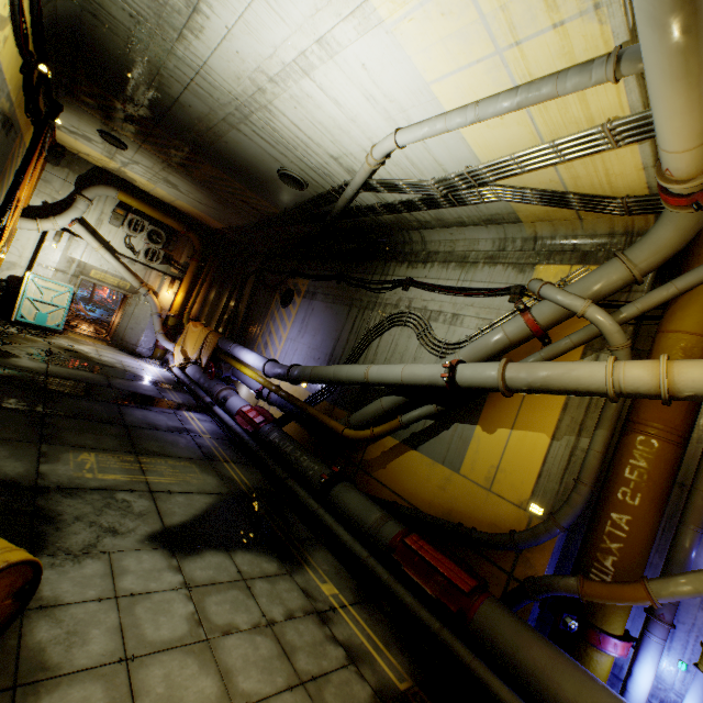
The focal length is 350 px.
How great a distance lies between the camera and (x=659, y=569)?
16.3 feet

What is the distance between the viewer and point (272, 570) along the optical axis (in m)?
5.08

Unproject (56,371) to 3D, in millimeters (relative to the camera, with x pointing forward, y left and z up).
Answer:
(9930, 8332, -574)

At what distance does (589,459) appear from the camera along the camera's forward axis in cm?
532

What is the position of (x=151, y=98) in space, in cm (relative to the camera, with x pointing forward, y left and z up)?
(795, 453, 573)

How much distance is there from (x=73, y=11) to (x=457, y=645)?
11.6 meters

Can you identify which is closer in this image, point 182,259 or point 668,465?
point 668,465

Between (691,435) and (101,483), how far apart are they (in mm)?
8969

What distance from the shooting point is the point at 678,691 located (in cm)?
452

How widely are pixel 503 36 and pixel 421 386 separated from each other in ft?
16.8

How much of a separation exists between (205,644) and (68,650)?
1.17 m

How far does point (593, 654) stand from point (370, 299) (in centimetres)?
839

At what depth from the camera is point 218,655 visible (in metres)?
3.49

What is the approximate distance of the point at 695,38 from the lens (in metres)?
2.85

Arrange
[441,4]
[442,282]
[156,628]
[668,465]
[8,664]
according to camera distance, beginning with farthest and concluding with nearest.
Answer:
[442,282] > [668,465] > [441,4] > [156,628] > [8,664]

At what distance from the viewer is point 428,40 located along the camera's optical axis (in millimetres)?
4238

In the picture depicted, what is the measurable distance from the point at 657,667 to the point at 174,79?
12.2 meters

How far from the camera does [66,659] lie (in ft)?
9.66

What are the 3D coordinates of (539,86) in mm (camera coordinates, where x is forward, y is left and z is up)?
(4051, -2171, 3057)

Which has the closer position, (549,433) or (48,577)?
(48,577)

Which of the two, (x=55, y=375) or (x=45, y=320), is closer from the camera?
(x=55, y=375)

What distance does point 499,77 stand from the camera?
4359 millimetres

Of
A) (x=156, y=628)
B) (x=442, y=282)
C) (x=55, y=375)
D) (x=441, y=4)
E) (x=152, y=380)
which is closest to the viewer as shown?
(x=156, y=628)
